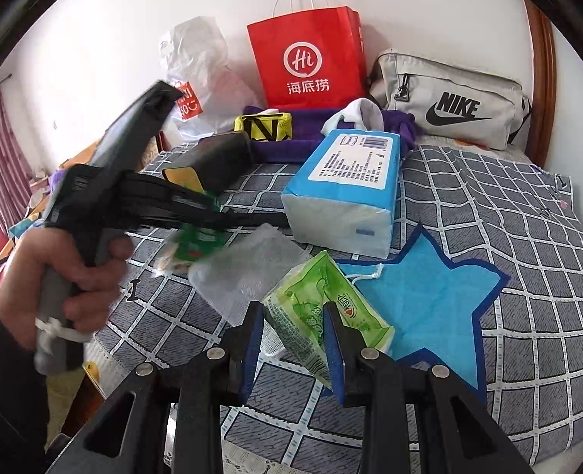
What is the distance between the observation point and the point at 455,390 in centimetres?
4.8

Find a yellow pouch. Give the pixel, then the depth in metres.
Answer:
(265, 128), 0.409 metres

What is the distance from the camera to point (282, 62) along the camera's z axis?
0.43 meters

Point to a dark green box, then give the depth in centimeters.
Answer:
[211,162], 29.4 centimeters

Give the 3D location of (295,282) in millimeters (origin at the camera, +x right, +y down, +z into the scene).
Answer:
(2, 23, 123)

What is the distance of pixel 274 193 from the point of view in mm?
297

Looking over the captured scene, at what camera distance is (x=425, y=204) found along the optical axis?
0.24 m

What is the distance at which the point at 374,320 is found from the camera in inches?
5.01

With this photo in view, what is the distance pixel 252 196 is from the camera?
0.30 meters

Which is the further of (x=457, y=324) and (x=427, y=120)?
(x=427, y=120)

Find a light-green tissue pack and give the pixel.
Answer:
[318,309]

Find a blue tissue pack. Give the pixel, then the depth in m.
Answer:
(345, 193), 0.177 m

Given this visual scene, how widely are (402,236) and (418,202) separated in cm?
6.3

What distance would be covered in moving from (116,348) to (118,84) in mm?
1147

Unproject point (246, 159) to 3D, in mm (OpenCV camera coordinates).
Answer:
(-70, -122, 357)

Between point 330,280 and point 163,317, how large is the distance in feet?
0.51

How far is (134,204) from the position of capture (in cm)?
12.5

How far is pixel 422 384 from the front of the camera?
0.06 metres

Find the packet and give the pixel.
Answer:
(195,240)

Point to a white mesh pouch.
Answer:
(242, 278)

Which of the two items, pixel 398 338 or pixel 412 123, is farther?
pixel 412 123

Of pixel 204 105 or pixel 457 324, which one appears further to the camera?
pixel 204 105

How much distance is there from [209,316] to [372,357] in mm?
149
